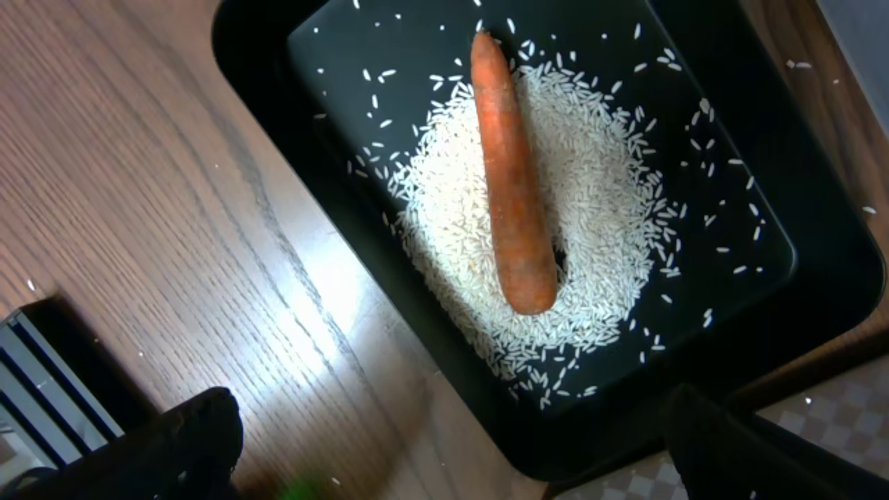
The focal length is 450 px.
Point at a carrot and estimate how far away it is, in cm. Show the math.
Location: (522, 245)
Edge pixels: (487, 34), (534, 313)
Size in the image = sqrt((534 - 487)^2 + (313 - 34)^2) = 283 px
Real size: about 13.1 cm
Distance from the camera = focal length * real size / size in the image = 450 * 13.1 / 283 = 20.8 cm
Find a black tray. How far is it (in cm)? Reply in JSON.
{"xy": [820, 257], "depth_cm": 21.5}
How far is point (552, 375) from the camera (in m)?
0.250
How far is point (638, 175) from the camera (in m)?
0.224
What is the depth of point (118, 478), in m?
0.063
